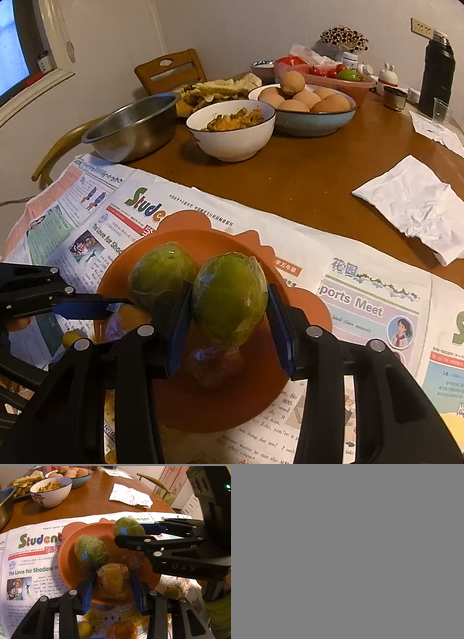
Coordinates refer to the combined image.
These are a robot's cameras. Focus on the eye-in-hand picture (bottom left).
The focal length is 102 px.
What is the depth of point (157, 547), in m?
0.091
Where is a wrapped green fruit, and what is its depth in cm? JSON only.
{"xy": [91, 552], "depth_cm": 11.9}
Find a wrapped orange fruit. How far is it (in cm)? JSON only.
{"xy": [121, 635], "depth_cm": 7.7}
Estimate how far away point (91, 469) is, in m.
0.497
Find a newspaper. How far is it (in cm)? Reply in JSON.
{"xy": [30, 575], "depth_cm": 11.3}
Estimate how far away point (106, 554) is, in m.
0.131
